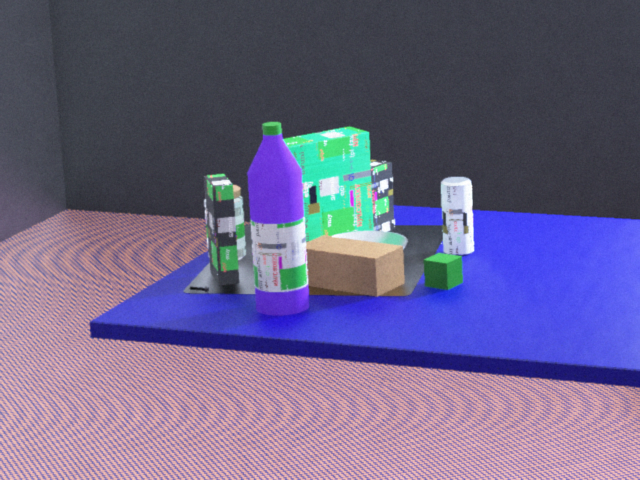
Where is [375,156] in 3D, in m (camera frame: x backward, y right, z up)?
(-7.489, 0.189, 0.284)

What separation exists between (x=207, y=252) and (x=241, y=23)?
11.994 feet

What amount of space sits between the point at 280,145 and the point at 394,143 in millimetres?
3908

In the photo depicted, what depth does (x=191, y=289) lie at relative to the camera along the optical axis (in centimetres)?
375.8

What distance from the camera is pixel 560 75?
23.403 feet

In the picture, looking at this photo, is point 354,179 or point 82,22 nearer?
point 354,179

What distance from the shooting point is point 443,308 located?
3.591 meters

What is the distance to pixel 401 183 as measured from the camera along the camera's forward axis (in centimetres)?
747.5

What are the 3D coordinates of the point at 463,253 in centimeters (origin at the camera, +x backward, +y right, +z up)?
(-387.4, 25.3, -2.4)

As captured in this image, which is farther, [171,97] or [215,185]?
[171,97]

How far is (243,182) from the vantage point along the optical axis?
7730 mm

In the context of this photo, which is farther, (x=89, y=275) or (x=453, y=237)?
(x=89, y=275)

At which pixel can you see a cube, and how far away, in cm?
(443, 271), 368.4 cm

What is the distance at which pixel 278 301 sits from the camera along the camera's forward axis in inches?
141.56

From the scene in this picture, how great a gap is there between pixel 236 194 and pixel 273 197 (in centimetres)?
35.5

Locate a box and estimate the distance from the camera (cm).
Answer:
(354, 265), 368.0 cm

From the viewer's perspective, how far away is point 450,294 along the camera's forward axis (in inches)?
144.24

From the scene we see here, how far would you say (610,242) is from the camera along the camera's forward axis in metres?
3.915

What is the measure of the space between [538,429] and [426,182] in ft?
6.359
